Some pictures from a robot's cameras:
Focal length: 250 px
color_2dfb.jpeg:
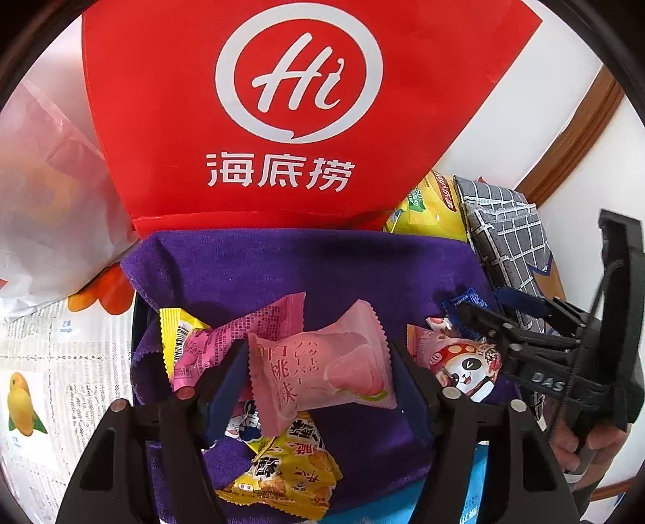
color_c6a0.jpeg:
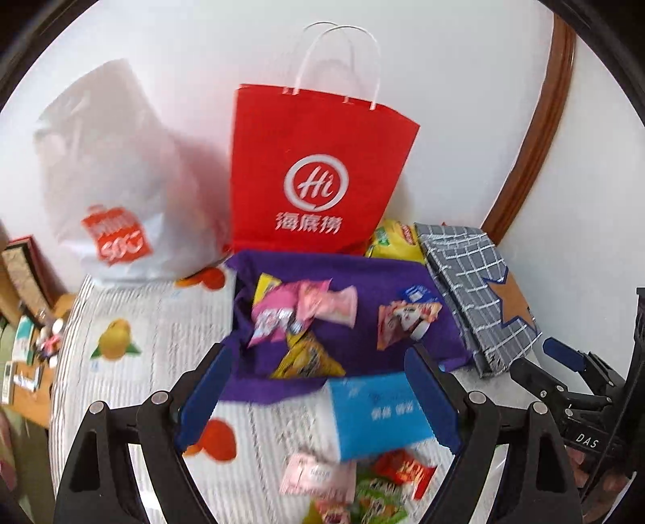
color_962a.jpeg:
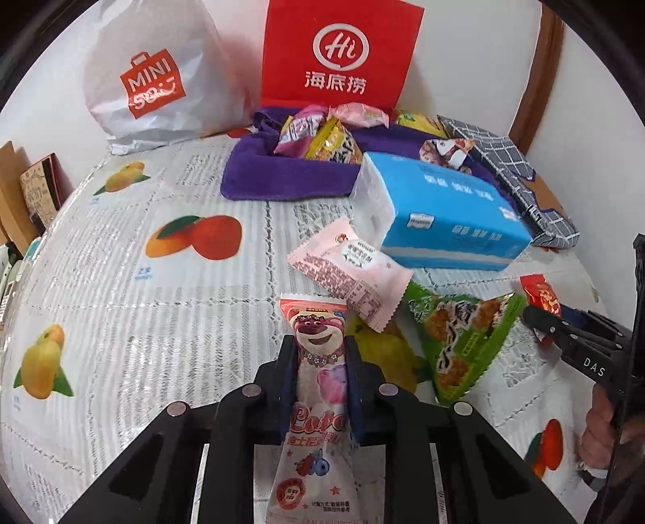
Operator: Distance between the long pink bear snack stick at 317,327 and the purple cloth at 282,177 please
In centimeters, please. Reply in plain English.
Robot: As the crow flies, the long pink bear snack stick at 317,327 to the purple cloth at 282,177 is 14.2 cm.
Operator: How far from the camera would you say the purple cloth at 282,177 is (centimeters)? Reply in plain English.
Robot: The estimated depth of the purple cloth at 282,177 from the camera is 20.2 cm.
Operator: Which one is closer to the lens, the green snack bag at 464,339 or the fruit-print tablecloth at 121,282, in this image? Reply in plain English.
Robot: Looking at the green snack bag at 464,339 and the fruit-print tablecloth at 121,282, what sits nearer the lens is the green snack bag.
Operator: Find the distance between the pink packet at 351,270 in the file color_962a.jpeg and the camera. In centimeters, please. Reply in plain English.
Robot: Seen from the camera, the pink packet at 351,270 in the file color_962a.jpeg lies at a depth of 15.6 cm.
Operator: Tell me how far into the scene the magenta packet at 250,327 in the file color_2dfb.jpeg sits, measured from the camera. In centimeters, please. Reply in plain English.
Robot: Relative to the camera, the magenta packet at 250,327 in the file color_2dfb.jpeg sits at a depth of 12.9 cm.
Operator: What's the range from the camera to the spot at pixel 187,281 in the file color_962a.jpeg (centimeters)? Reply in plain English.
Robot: The spot at pixel 187,281 in the file color_962a.jpeg has a depth from the camera of 15.2 cm.
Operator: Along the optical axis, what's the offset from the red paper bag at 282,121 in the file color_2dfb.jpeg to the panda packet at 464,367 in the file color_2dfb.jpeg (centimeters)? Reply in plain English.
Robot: Depth-wise, the panda packet at 464,367 in the file color_2dfb.jpeg exceeds the red paper bag at 282,121 in the file color_2dfb.jpeg by 3.5 cm.
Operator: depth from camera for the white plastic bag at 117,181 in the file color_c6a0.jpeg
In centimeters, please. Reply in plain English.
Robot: The camera is separated from the white plastic bag at 117,181 in the file color_c6a0.jpeg by 17.7 cm.
